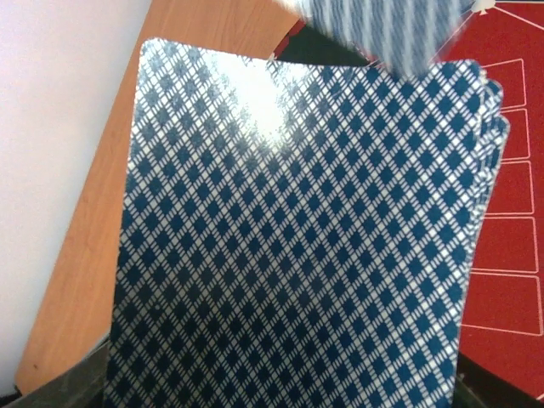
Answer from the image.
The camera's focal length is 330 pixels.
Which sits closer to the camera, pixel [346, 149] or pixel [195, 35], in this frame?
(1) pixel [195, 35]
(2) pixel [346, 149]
2
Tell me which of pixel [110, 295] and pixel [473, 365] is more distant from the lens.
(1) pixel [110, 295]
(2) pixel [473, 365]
1
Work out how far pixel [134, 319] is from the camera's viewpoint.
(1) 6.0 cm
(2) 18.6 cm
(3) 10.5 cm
1
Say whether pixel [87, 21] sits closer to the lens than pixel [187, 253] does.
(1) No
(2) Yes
1
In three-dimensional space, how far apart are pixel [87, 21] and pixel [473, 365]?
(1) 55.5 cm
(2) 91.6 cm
1
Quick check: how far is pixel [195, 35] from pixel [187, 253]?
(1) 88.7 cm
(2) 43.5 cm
2
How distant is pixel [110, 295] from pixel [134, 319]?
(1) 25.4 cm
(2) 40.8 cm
2
